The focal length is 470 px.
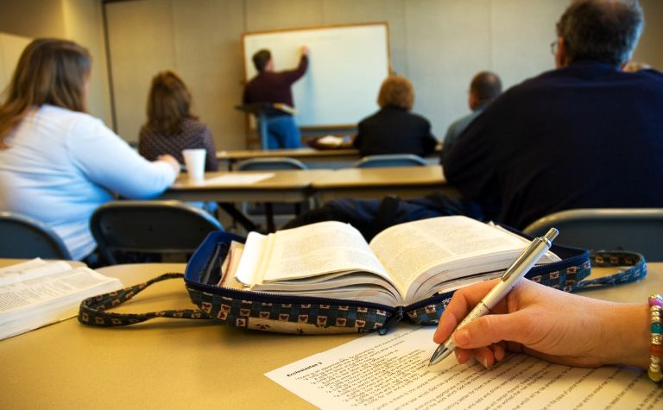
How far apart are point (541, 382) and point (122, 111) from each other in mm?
8128

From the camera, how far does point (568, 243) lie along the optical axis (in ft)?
3.63

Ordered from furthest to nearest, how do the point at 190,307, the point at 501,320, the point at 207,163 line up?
the point at 207,163, the point at 190,307, the point at 501,320

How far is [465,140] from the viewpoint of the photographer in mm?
1633

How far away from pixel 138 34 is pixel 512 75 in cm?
562

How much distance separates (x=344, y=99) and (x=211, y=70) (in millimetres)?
2119

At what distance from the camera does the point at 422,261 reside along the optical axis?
642 millimetres

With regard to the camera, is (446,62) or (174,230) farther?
(446,62)

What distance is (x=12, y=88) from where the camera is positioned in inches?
69.7

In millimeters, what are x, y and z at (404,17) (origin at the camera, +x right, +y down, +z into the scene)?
(1013, -2602, 6512)

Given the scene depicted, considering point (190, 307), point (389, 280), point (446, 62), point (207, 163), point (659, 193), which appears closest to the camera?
point (389, 280)

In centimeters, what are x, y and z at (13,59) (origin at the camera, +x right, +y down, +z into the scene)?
(-427, -195, 630)

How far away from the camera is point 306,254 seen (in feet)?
2.20

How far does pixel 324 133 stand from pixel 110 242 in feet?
17.4

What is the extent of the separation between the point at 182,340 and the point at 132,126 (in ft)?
25.3

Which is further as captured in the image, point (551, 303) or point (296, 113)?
point (296, 113)

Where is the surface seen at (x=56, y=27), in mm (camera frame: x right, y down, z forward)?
(-3895, -2519, 6641)

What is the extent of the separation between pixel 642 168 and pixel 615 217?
29 cm

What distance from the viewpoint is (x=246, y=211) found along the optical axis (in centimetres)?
418

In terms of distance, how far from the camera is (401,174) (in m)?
2.23

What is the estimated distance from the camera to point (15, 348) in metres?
0.59

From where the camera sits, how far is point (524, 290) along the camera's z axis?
50 cm
